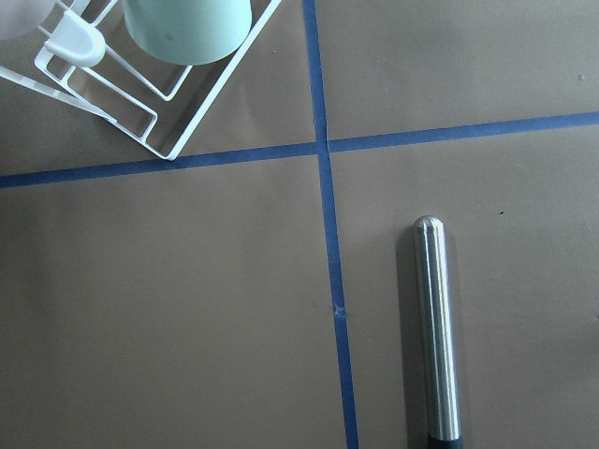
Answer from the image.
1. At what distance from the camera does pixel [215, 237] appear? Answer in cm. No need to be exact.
Its depth is about 36 centimeters.
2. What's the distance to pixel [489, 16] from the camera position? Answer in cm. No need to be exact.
Close to 34 centimeters.
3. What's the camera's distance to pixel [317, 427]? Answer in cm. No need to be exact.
About 36 centimeters from the camera.
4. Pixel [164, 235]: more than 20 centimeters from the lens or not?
Yes
